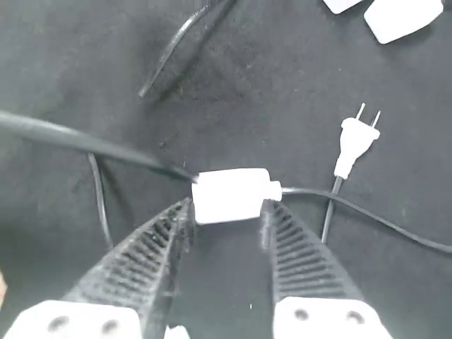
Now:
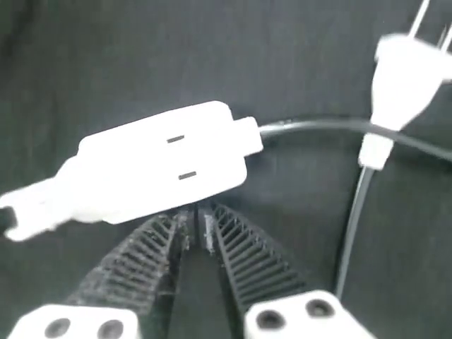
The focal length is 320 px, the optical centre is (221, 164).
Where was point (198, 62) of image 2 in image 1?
[254, 119]
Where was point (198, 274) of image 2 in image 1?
[244, 231]
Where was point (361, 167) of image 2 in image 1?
[336, 180]
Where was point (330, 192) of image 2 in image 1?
[319, 192]
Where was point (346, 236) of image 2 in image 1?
[329, 218]
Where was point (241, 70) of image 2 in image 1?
[275, 125]
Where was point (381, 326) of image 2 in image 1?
[352, 279]
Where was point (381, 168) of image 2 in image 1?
[346, 181]
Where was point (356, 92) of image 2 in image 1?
[331, 142]
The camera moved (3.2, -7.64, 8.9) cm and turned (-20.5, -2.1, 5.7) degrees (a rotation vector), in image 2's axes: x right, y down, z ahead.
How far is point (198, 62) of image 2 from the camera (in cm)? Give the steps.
In image 1: (254, 119)
Lens distortion: small
Corrected for the turn = (254, 119) rotated by (20.5, 2.1, -5.7) degrees = (260, -14)
Parallax in y = -14 − 62 = -76 px
Pixels from centre = -14 − 164 = -178 px
Depth = (focal length × move down − pixels from centre × move ahead) / parallax = (320 × (-7.64) − (-178) × 8.9) / (-76) = (-2444.8 − (-1584.2)) / (-76) = -860.6 / (-76) = 11.3 cm
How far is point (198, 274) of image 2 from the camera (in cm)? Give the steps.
In image 1: (244, 231)
Lens distortion: small
Corrected for the turn = (244, 231) rotated by (20.5, 2.1, -5.7) degrees = (256, 112)
Parallax in y = 112 − 274 = -162 px
Pixels from centre = 112 − 164 = -52 px
Depth = (focal length × move down − pixels from centre × move ahead) / parallax = (320 × (-7.64) − (-52) × 8.9) / (-162) = (-2444.8 − (-462.8)) / (-162) = -1982 / (-162) = 12.2 cm
